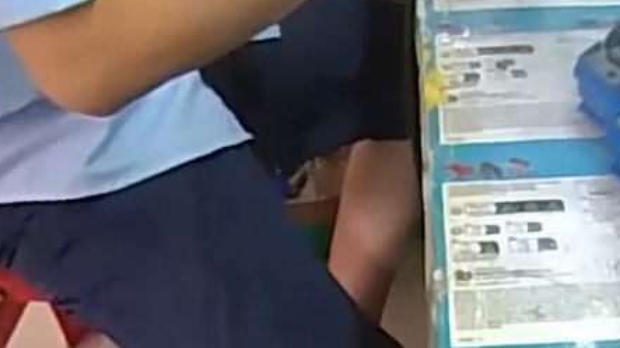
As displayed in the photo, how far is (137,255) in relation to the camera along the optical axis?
73.2 cm

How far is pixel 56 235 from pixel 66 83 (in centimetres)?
20.3

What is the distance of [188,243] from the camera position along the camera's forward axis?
0.70 m

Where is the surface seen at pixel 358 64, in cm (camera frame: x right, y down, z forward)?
(5.2, -11.2, 101.1)

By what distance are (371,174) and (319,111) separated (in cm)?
13.7

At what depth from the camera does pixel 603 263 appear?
1.376 ft

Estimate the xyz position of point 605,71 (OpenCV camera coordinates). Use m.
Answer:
(0.150, -0.052, 0.484)

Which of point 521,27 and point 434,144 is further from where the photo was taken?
point 521,27

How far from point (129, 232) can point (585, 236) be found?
395mm

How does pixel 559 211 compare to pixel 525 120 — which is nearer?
pixel 559 211

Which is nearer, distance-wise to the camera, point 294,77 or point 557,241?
point 557,241

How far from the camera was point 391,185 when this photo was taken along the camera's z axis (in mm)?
1078

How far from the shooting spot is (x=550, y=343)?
0.39m

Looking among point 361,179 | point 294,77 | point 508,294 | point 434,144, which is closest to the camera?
point 508,294

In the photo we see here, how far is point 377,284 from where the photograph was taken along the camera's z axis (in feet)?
3.56

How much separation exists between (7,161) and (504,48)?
390 millimetres

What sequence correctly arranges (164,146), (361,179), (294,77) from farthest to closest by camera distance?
1. (361,179)
2. (294,77)
3. (164,146)

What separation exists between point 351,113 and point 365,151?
0.11 m

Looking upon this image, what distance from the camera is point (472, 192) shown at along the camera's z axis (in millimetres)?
474

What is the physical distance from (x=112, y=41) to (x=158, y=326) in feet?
0.81

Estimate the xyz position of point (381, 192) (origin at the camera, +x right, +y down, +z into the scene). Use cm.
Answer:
(8.0, 2.0, 108.8)

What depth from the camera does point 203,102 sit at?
86.1 cm

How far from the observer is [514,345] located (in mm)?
393
